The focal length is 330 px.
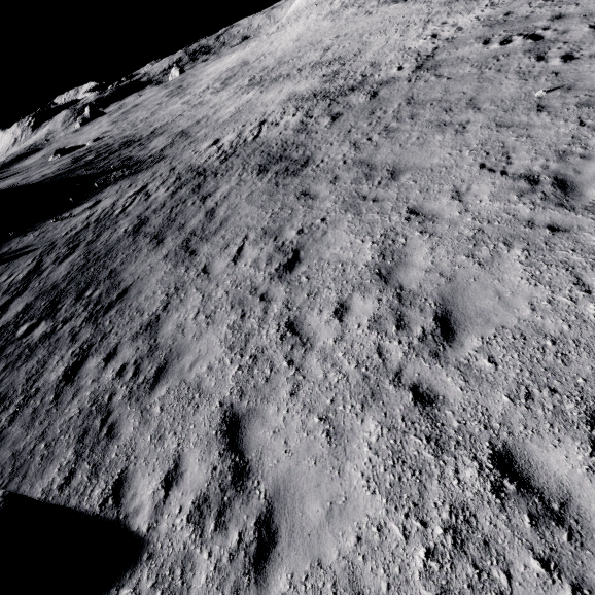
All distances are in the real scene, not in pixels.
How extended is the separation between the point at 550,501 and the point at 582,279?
135 inches

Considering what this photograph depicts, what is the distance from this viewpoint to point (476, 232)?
673 cm

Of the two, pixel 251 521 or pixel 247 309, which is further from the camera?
pixel 247 309

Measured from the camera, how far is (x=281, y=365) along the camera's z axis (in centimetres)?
609

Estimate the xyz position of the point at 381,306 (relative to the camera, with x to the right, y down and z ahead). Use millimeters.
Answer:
(1584, 176, 6241)

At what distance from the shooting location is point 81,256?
13.3m

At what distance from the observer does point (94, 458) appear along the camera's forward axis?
19.7 feet

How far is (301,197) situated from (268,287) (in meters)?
4.22

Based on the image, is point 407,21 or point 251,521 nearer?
point 251,521

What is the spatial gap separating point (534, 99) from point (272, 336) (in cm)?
1013

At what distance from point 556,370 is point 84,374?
30.6ft

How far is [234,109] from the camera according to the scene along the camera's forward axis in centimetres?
2644

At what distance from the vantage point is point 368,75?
1797 centimetres

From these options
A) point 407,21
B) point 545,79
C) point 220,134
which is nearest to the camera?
point 545,79

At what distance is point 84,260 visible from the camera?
42.4 feet

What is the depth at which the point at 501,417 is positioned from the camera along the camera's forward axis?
4.18m

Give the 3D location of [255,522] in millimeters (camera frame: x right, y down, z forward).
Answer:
(-561, 3036, 4342)

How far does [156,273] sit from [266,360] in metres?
5.92

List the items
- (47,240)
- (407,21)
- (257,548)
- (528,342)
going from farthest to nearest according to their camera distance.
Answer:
(407,21), (47,240), (528,342), (257,548)

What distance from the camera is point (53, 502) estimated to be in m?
5.58

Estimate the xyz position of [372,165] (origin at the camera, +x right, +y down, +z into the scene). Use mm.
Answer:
(2349, -4147, 10533)

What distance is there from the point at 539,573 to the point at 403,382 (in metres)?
2.43

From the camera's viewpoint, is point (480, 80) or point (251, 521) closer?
point (251, 521)
